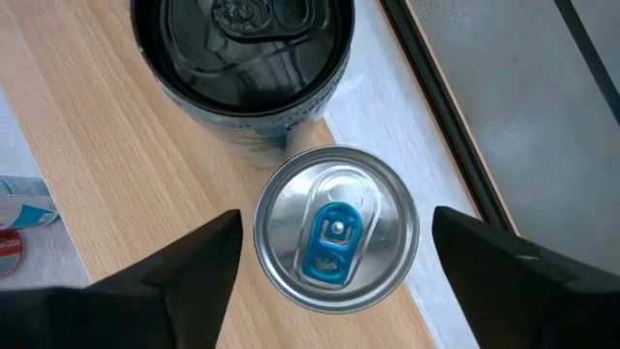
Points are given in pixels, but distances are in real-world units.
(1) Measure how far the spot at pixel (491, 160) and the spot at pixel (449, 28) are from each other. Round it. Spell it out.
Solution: Fifty-nine centimetres.
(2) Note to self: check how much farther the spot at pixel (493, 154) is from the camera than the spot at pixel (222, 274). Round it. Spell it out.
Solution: One hundred twenty-four centimetres.
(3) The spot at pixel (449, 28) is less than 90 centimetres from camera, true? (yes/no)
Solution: No.
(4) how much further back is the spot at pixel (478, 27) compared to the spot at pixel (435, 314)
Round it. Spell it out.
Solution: Ninety-seven centimetres.
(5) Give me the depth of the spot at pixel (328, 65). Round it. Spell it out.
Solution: Eight centimetres.
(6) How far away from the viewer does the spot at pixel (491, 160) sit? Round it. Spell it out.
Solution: One hundred thirty-two centimetres.
